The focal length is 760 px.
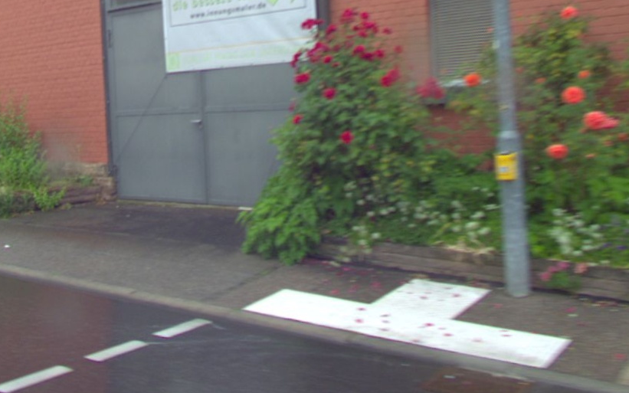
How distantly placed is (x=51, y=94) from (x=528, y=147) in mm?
7602

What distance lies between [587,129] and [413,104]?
1.63 meters

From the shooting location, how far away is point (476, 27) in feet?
27.6

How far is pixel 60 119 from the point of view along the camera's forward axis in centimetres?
1167

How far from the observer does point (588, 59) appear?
6.79 meters

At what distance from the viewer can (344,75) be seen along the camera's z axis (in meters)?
7.13

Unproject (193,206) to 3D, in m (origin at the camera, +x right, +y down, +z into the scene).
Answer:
(-1.62, 0.15, 10.29)

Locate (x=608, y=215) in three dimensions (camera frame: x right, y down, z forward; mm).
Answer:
(2285, 115, 6898)

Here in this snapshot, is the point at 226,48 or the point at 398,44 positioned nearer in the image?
the point at 398,44

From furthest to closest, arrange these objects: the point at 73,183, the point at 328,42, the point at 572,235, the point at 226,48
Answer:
the point at 73,183 → the point at 226,48 → the point at 328,42 → the point at 572,235

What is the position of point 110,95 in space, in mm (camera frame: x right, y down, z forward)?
(-2963, -1428, 10909)

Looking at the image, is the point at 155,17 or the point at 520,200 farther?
the point at 155,17

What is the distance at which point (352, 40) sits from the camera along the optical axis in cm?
804

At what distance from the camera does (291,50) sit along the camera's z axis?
935 centimetres

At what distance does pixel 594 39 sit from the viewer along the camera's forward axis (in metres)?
6.27

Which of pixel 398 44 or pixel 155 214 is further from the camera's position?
pixel 155 214

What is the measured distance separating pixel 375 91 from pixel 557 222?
1789 mm

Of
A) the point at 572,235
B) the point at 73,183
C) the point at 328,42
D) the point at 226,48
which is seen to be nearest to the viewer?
the point at 572,235

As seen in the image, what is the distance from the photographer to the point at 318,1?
359 inches

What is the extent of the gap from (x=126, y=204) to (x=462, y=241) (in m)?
5.44

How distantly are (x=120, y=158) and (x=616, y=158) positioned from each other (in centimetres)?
700

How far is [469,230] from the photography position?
6969 mm

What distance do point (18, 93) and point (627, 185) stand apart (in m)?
9.13
